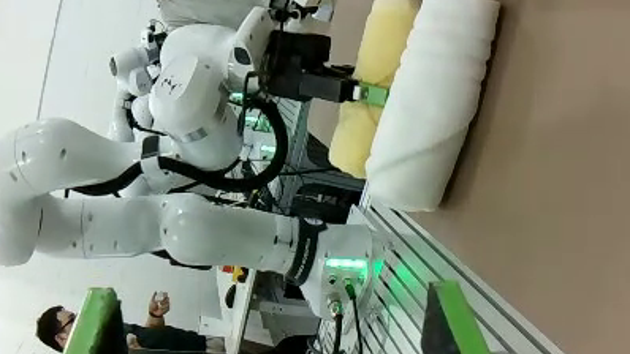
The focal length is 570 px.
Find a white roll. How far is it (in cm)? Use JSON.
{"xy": [429, 111], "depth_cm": 51.0}
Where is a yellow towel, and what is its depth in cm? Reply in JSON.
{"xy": [390, 21], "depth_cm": 66.4}
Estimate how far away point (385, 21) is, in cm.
66.7
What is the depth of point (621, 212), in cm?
31.9
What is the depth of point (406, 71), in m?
0.534
